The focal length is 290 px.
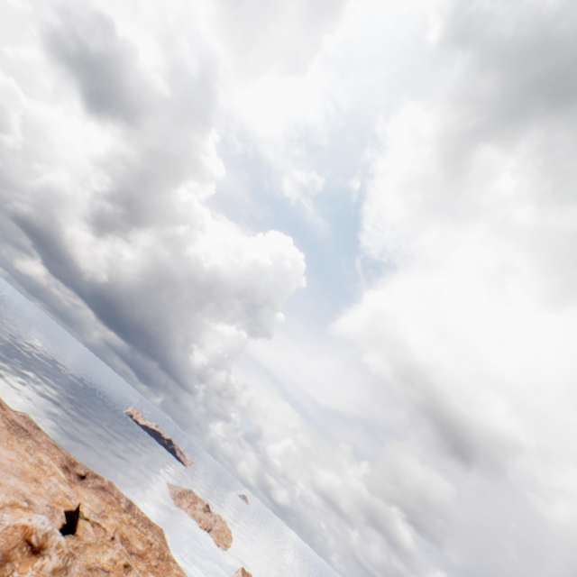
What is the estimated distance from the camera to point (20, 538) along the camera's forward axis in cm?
1781

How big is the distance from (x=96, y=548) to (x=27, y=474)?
9040 mm

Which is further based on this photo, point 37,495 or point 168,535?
point 168,535

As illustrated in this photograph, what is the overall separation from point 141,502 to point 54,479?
5593cm

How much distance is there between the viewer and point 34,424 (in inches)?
1380

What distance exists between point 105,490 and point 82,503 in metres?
6.52

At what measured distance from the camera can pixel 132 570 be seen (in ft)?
77.3

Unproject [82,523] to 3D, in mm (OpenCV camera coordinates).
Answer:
(-21277, 24257, 29797)

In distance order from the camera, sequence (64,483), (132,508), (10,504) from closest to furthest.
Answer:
(10,504) < (64,483) < (132,508)

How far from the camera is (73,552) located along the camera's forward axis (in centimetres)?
1986

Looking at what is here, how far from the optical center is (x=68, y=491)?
28.5m

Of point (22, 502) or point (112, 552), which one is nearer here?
point (22, 502)

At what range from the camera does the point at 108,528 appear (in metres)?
34.4

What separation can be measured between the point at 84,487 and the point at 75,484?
71.3 inches

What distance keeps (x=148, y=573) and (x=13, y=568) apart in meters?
24.8

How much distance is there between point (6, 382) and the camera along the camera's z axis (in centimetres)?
7038

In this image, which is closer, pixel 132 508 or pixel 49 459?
pixel 49 459

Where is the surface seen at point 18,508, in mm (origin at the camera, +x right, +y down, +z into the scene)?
(-19377, 15754, 20703)

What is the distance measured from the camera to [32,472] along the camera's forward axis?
2591 centimetres

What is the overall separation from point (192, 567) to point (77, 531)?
5078 cm

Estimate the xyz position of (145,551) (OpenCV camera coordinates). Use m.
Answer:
(-18.59, 34.19, 37.53)

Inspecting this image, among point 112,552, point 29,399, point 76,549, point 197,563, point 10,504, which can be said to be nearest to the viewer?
point 10,504

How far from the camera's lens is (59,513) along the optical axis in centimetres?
2484
